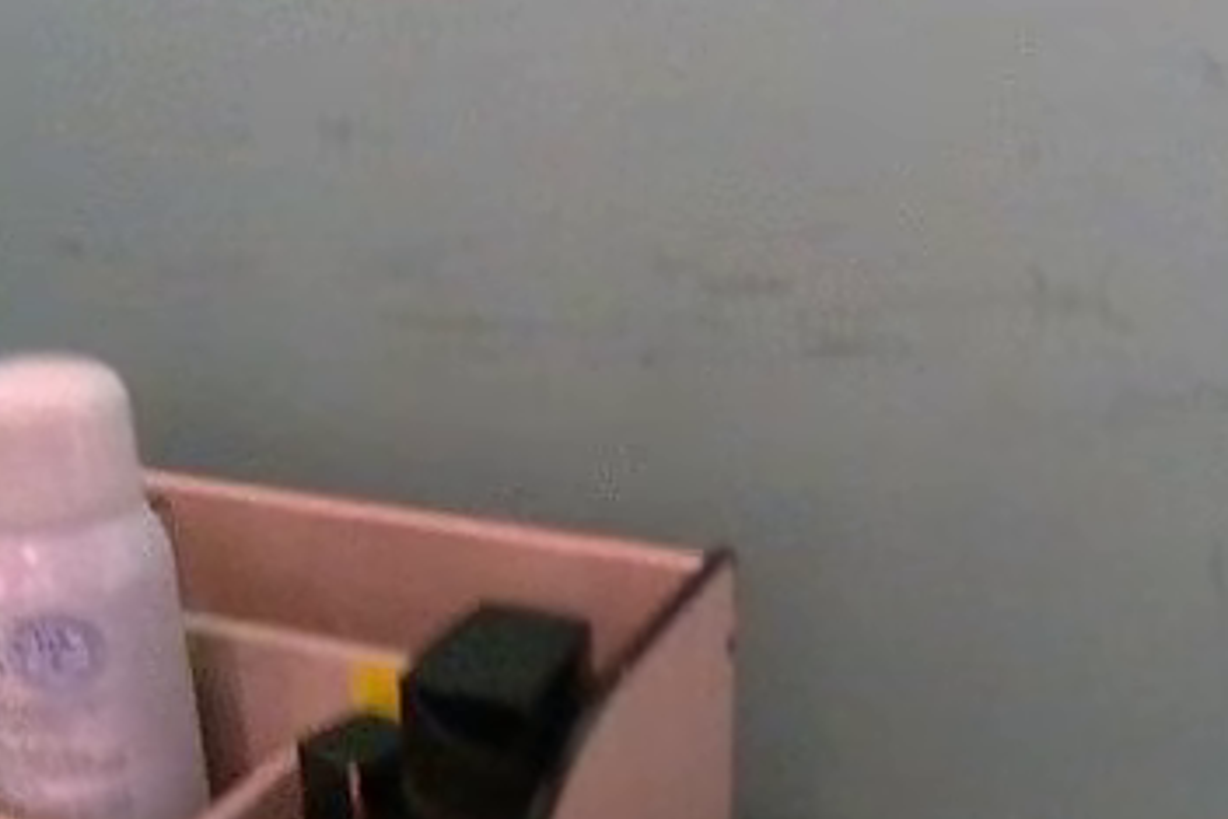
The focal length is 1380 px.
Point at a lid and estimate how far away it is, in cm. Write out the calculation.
Position in the image: (40, 432)
Edge pixels: (25, 358), (52, 524)
Span in pixels = √((52 − 25)² + (524 − 358)²) = 168 px
Actual span ≈ 3.3 cm
Distance from the camera = focal length × actual span / span in pixels = 1380 × 3.3 / 168 = 27.1 cm
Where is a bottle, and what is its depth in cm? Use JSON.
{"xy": [61, 558], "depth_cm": 27.1}
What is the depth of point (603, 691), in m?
0.269
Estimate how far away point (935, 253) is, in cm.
38.2
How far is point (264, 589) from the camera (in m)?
0.380
